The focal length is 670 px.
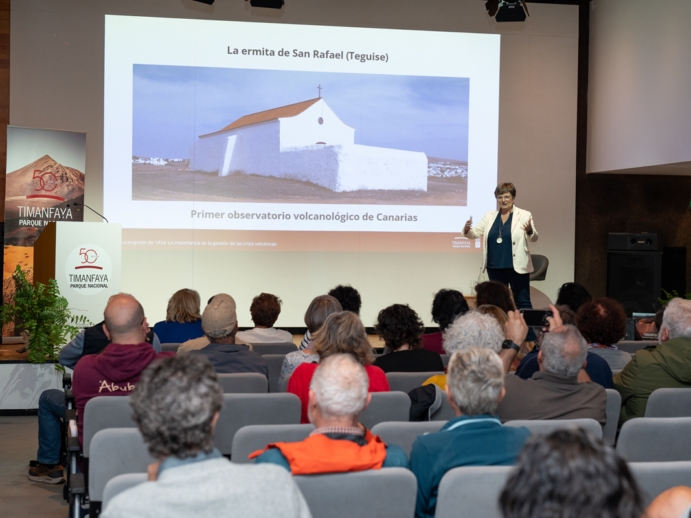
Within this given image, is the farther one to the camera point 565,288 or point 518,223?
point 518,223

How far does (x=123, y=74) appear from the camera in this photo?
7.68 metres

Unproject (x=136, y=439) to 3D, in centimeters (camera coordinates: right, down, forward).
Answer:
(-61, 53, 197)

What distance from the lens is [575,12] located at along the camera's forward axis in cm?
878

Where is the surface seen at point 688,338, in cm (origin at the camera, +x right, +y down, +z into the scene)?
(152, 35, 301)

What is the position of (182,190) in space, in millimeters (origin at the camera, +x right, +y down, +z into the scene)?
(-1904, -805, 7855)

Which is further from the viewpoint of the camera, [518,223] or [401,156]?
[401,156]

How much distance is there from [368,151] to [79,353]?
536 cm

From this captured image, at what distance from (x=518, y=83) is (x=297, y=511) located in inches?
320

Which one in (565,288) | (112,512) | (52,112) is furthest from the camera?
(52,112)

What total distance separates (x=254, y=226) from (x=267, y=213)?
223 mm

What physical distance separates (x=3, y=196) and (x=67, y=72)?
5.40 ft

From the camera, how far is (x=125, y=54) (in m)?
7.66

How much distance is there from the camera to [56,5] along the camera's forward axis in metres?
7.55

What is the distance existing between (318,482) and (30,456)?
3.18m

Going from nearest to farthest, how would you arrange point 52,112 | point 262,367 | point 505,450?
point 505,450 → point 262,367 → point 52,112

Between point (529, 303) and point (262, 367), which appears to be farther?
point (529, 303)

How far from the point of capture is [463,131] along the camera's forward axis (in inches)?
330

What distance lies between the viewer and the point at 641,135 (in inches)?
314

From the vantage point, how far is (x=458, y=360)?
1.94m

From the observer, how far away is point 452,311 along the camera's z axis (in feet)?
13.2

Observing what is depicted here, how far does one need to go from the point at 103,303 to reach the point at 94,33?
12.2 feet

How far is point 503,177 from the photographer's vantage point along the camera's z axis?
8.64m
